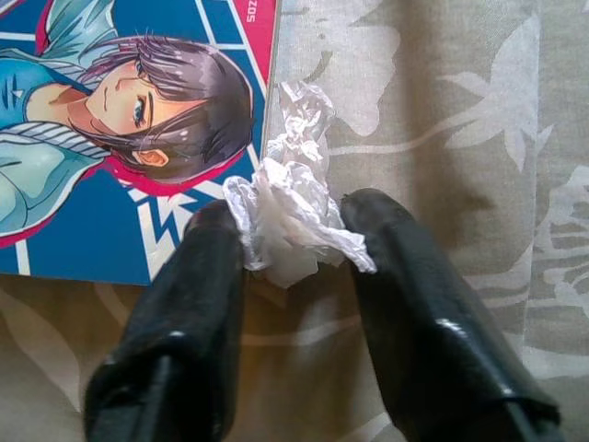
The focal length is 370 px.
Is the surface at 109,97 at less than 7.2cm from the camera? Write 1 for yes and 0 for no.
0
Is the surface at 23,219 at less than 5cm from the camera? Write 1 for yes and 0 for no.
0
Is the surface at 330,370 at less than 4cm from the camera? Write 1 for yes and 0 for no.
0
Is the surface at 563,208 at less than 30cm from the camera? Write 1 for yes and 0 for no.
1
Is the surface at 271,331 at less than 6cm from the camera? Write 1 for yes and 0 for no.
0
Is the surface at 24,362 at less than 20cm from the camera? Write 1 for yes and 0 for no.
1
